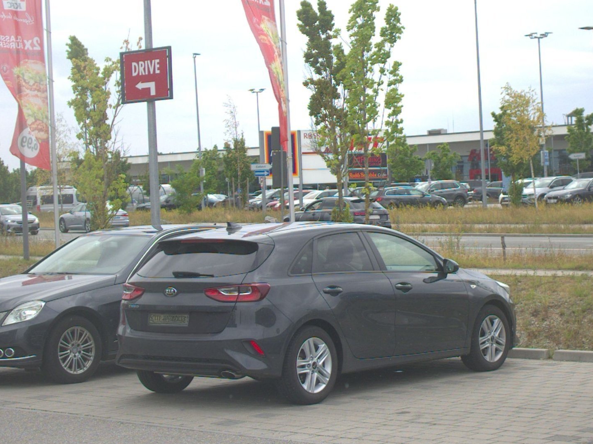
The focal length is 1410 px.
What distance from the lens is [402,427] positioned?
10.2 meters

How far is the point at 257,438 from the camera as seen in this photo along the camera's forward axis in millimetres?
9956

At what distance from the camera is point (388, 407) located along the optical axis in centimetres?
1121

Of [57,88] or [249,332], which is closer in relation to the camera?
[249,332]

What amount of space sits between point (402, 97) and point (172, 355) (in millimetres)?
9539

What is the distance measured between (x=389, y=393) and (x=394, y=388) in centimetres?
37

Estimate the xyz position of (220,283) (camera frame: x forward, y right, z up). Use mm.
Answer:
(11111, -595, -484)

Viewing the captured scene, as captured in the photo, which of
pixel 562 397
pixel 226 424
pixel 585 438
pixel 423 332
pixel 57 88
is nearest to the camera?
pixel 585 438

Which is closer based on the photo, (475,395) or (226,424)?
(226,424)

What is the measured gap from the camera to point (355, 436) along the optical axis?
9789 mm

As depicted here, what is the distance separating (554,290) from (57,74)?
39.0 feet

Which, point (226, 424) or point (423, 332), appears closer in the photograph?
point (226, 424)

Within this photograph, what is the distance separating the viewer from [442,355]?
12.5 m

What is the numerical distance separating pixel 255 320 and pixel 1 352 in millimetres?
3203

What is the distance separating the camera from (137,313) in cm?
1169

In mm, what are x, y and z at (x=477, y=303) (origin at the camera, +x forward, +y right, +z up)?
(12923, 1655, -739)

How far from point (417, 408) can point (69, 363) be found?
3.62 metres

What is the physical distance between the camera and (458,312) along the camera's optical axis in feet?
41.4

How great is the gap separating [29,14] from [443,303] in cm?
1850

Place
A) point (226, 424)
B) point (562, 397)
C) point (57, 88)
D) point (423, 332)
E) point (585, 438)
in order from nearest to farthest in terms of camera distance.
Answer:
point (585, 438)
point (226, 424)
point (562, 397)
point (423, 332)
point (57, 88)

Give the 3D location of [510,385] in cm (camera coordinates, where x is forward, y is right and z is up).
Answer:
(1244, 188, -143)

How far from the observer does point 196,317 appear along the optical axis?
11.2 metres

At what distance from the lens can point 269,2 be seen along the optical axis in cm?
2333
